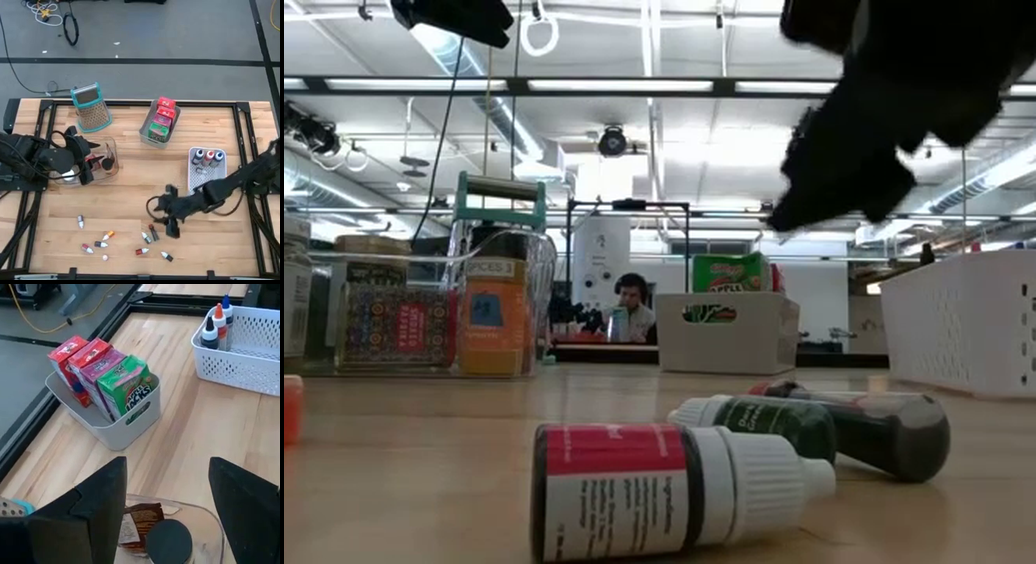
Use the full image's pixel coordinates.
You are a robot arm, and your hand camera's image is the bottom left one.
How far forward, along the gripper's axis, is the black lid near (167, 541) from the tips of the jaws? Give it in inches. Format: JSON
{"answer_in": 3.7}
